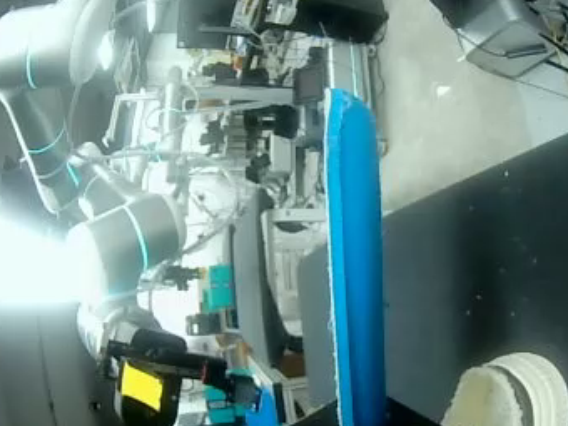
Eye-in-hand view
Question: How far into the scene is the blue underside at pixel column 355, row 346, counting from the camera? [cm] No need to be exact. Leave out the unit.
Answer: 8

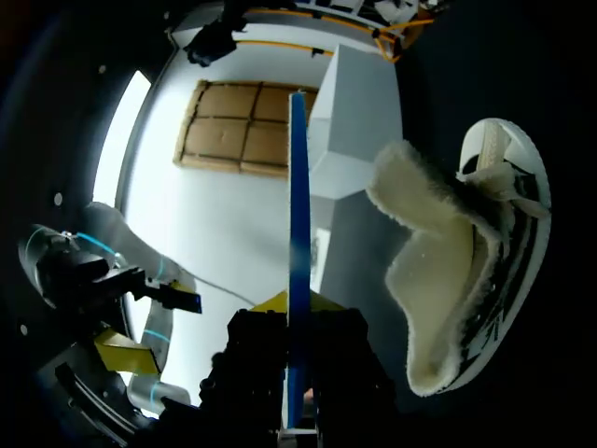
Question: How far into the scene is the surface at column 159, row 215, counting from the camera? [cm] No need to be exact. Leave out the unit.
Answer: 145

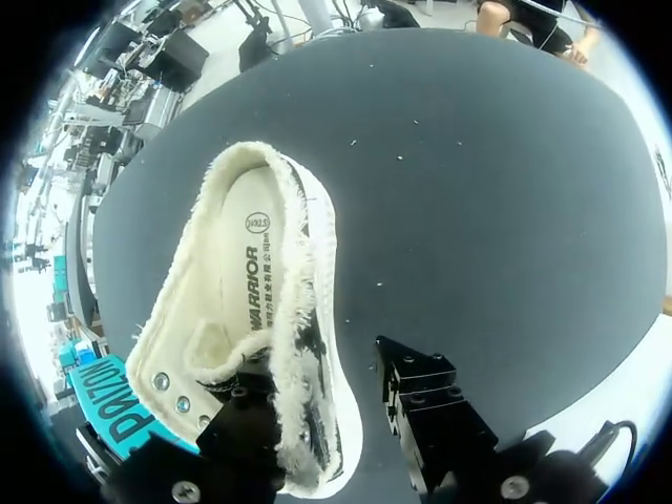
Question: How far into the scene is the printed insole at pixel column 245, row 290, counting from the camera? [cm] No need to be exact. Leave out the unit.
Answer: 12

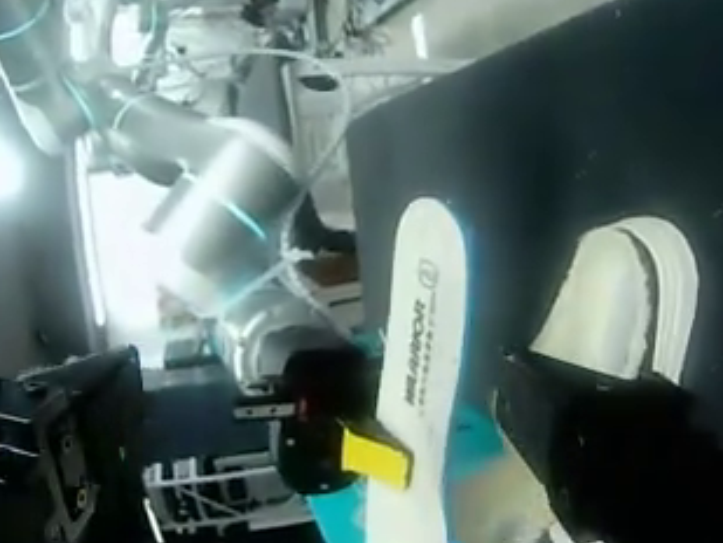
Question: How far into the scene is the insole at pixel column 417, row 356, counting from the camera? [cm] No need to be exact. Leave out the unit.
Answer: 22

